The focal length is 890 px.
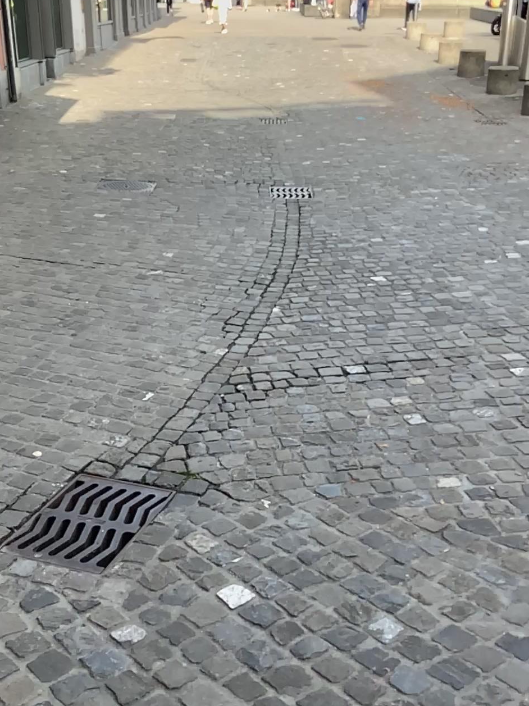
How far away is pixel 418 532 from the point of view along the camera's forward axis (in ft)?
9.09

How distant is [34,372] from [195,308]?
1.09m

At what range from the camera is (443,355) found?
4.20 metres

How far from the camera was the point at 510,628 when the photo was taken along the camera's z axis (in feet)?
7.55

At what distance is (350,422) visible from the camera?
3544 mm

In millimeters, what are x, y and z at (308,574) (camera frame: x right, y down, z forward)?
(129, 645, 2578)

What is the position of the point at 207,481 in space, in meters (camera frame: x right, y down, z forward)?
(-0.20, 0.45, 3.13)

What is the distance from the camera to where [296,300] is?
493 centimetres

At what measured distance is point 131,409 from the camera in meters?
3.67

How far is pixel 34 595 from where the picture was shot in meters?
2.49

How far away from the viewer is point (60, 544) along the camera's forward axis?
9.01 feet

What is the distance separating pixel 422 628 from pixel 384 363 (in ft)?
6.30

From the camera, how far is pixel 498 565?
102 inches

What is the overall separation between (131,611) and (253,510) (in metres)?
0.63

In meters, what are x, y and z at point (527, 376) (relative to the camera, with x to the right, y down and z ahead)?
(1.16, 0.10, 3.97)
